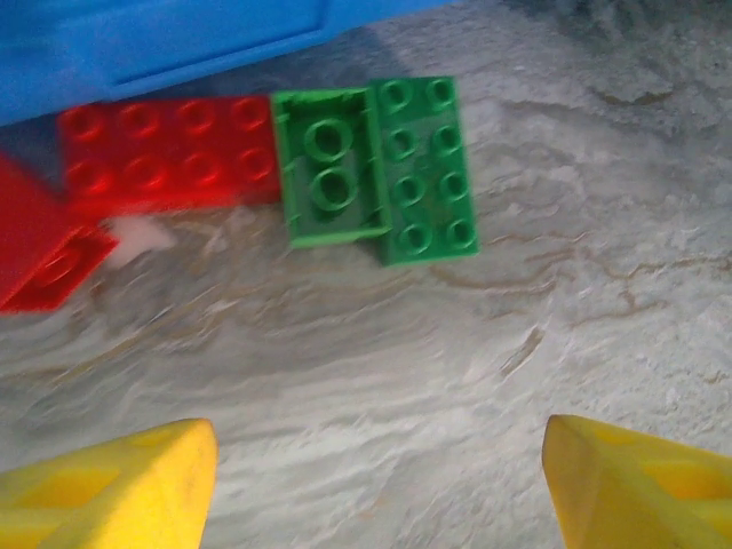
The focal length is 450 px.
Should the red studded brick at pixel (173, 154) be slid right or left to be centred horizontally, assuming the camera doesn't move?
right
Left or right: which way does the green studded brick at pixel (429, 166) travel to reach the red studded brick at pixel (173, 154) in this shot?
left
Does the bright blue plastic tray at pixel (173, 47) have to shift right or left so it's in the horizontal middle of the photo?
right
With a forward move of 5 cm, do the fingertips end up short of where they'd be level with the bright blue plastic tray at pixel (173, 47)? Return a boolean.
true
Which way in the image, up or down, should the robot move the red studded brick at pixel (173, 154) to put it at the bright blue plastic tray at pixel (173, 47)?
up
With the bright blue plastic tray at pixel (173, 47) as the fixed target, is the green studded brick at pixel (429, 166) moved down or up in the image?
up
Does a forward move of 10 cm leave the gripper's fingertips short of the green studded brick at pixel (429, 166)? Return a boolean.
false
